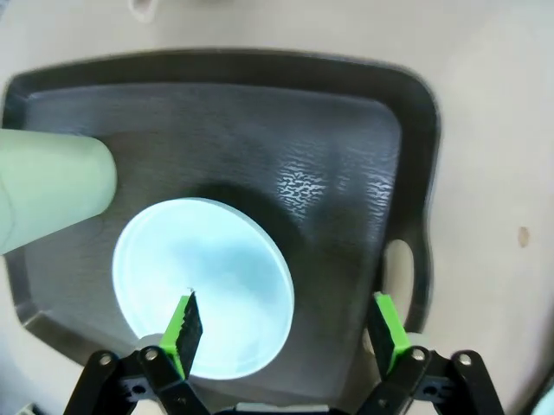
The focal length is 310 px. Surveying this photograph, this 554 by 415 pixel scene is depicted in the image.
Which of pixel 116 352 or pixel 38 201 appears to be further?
pixel 116 352

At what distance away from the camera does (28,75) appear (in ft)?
0.697

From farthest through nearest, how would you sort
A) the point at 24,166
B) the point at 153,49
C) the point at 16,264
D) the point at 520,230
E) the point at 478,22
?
the point at 16,264 → the point at 153,49 → the point at 520,230 → the point at 478,22 → the point at 24,166

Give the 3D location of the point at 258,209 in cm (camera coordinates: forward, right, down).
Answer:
(21.0, -1.3, -0.3)

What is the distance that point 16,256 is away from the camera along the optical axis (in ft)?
0.872

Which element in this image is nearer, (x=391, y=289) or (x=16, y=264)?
(x=391, y=289)

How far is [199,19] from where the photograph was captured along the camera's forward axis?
0.642 ft

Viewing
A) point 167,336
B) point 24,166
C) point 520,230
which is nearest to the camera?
point 167,336

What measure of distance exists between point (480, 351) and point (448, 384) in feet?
0.553

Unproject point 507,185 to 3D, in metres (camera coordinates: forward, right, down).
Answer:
(0.176, 0.159, -0.020)

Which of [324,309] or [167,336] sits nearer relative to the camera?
[167,336]

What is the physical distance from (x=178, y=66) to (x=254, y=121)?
0.068 metres

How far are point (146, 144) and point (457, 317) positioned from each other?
26.7 cm

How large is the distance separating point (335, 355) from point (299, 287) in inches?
2.51

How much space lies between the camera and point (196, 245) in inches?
6.58

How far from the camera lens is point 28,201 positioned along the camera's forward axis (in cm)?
13.3

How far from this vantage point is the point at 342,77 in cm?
17.4

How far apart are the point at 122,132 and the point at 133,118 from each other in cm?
1.6

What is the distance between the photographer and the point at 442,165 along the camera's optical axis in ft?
0.605

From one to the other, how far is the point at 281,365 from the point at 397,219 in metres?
0.144

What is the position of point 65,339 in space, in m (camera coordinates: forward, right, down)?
(0.269, -0.232, 0.137)

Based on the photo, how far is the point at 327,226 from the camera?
0.667 ft

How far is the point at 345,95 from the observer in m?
0.184
